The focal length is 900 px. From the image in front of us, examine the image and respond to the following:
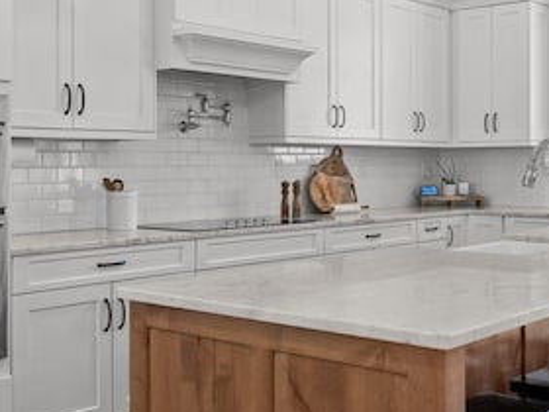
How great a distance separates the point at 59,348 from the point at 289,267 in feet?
4.66

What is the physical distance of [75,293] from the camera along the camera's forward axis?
13.0 feet

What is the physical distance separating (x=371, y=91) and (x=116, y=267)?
8.52 feet

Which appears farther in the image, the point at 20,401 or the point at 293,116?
the point at 293,116

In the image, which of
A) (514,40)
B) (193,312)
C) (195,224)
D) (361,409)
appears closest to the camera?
(361,409)

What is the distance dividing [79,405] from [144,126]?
138 cm

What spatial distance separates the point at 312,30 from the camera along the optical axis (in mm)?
5579

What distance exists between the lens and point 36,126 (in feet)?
13.5

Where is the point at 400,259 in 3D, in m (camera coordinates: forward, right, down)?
(3.16, 0.44, 0.19)

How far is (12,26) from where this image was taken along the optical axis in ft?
12.2

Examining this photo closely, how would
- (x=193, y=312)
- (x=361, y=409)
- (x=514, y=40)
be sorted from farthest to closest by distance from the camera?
(x=514, y=40), (x=193, y=312), (x=361, y=409)

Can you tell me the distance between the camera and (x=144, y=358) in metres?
2.58

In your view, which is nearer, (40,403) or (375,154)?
(40,403)

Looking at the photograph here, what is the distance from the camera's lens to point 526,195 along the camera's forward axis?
6.71 m

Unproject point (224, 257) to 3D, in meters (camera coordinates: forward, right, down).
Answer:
(4.56, -0.25, 0.26)

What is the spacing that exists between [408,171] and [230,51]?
8.34 feet

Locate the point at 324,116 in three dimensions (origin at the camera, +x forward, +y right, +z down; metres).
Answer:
(5.70, 0.32, -0.57)

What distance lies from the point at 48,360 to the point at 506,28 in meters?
4.14

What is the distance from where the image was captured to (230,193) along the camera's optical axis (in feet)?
18.0

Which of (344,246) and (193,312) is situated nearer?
(193,312)

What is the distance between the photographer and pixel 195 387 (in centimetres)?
245

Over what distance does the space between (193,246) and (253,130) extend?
1343 millimetres

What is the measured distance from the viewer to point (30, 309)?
380 centimetres
